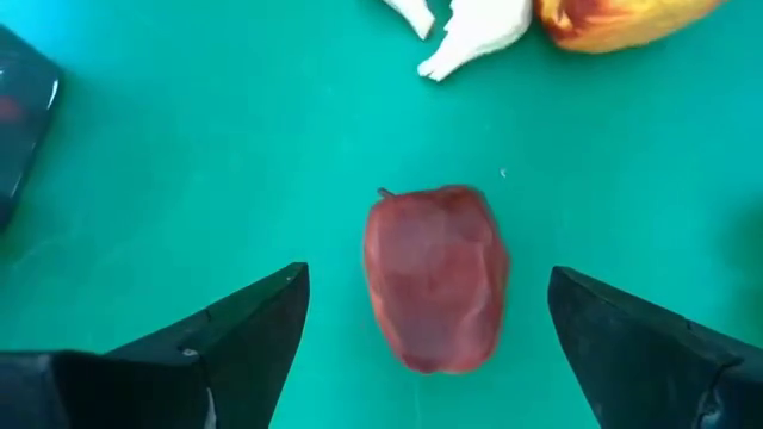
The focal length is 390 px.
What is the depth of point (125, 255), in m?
0.228
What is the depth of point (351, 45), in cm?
23.5
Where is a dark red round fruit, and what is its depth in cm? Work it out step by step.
Pixel: (435, 277)
Endpoints: (436, 188), (436, 371)
Apparent span = 371 − 188 = 183 px
Physical span ≈ 7.4 cm
Depth = focal length × physical span / apparent span = 390 × 7.4 / 183 = 15.8 cm
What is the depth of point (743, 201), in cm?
19.7
